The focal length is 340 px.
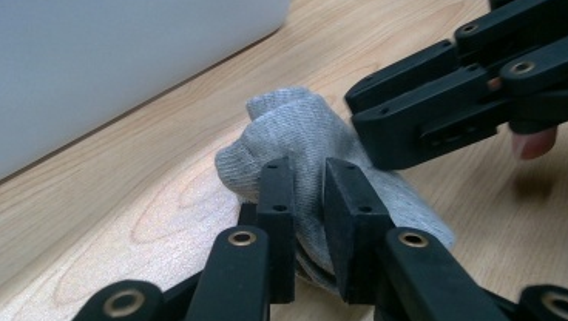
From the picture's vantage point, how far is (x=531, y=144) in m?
0.14

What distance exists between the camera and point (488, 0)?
12.9cm

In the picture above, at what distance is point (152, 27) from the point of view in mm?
143

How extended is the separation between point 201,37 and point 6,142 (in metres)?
0.10

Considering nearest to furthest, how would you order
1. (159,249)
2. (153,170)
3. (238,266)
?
(238,266), (159,249), (153,170)

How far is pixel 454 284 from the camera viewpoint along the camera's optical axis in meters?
0.06

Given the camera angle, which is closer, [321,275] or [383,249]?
[383,249]

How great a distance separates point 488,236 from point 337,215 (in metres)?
0.09

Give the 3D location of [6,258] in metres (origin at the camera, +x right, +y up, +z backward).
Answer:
(-0.096, -0.034, -0.112)

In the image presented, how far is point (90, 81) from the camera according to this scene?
13.4 cm

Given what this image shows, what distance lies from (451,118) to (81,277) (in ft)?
0.43

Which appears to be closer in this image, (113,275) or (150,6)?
(113,275)

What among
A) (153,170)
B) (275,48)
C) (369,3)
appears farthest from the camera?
(369,3)

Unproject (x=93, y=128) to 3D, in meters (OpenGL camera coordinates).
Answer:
(-0.087, 0.014, -0.150)

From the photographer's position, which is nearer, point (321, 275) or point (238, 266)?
point (238, 266)

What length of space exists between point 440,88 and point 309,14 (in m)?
0.18

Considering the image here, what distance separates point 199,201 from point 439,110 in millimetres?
93

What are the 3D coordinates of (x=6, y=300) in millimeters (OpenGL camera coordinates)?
(-89, -45, -104)

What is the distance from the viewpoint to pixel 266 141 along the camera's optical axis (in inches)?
3.76

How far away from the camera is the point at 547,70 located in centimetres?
8.5

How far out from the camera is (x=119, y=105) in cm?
15.4

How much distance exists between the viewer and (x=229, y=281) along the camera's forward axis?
2.27 inches

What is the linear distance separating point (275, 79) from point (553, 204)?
0.15 meters
